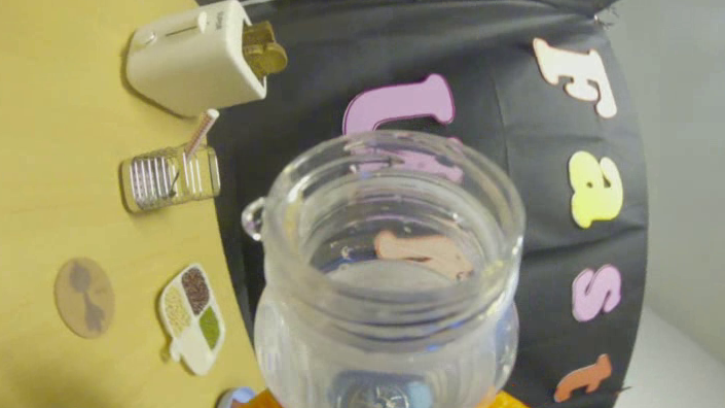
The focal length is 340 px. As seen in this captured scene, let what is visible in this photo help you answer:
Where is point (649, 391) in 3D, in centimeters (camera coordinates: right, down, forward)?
(120.4, 85.4, 79.5)

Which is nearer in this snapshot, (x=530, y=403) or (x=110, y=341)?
(x=110, y=341)

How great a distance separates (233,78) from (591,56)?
1224mm

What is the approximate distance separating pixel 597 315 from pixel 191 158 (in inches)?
43.79

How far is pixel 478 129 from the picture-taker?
83.7cm

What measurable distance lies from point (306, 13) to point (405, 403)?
106.5 centimetres

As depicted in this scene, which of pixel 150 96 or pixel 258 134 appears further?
pixel 258 134

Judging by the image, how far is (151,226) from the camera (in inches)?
15.11

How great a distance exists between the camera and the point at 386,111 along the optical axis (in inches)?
32.80

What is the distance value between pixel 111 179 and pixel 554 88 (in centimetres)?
111.8

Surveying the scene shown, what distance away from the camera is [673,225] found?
3.682ft

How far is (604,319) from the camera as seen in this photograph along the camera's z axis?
2.615ft

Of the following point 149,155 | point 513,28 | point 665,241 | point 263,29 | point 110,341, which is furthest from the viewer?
point 665,241

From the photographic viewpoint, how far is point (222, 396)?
1.296 feet

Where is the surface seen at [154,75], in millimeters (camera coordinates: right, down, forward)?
(-261, -193, 336)

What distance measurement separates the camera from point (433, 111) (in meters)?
0.840

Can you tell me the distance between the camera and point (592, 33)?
958 mm

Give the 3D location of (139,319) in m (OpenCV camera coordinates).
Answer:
(-0.255, 0.137, 0.297)

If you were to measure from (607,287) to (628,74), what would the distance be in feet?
3.897

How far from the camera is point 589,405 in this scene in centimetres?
76.5

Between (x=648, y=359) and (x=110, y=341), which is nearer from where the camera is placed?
(x=110, y=341)

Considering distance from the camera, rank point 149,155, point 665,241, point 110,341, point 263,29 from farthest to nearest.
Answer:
1. point 665,241
2. point 263,29
3. point 149,155
4. point 110,341

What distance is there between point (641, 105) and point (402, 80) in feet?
4.062
